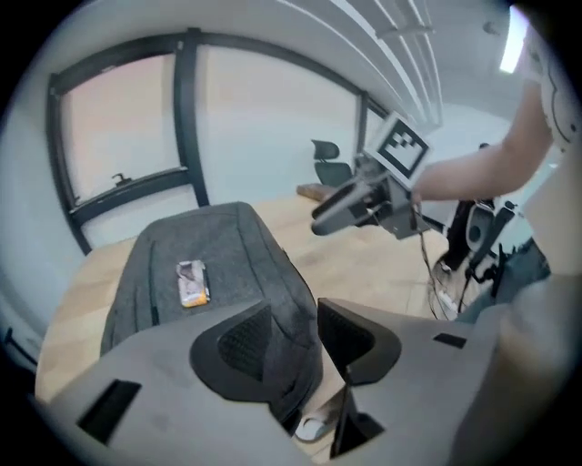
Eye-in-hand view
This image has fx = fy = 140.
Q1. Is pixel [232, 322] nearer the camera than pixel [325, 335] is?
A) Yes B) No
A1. A

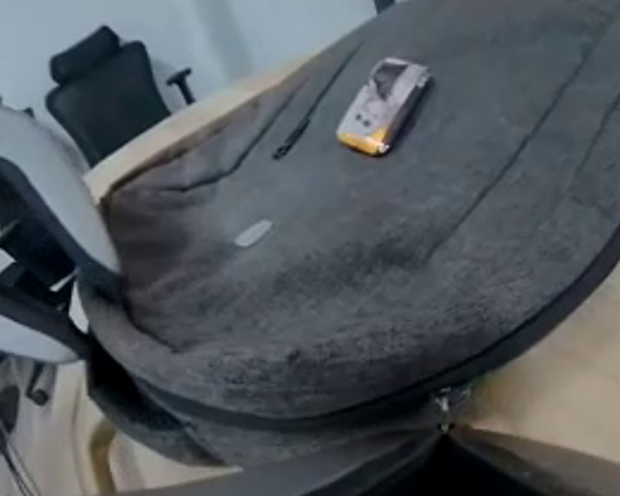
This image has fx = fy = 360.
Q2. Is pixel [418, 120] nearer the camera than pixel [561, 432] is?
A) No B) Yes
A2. A

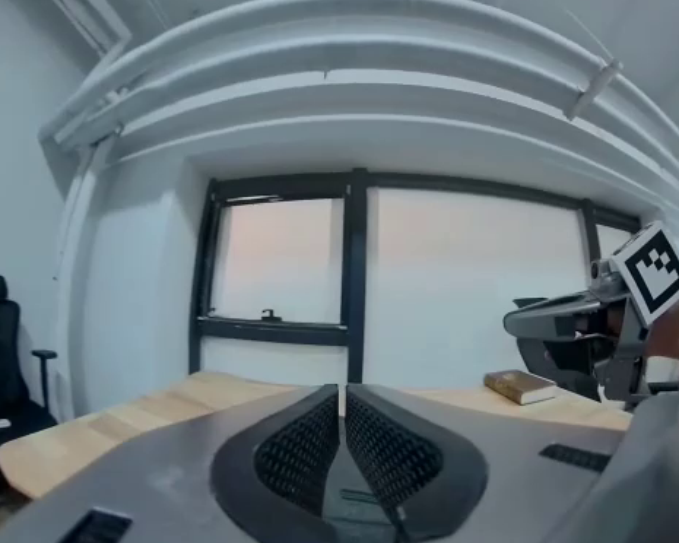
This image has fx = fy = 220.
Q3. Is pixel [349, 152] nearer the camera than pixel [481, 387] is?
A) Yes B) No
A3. B

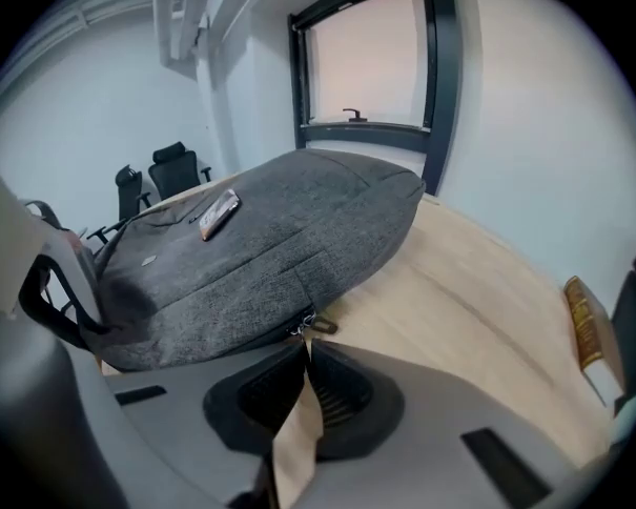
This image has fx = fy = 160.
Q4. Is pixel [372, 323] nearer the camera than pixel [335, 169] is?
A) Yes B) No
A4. A

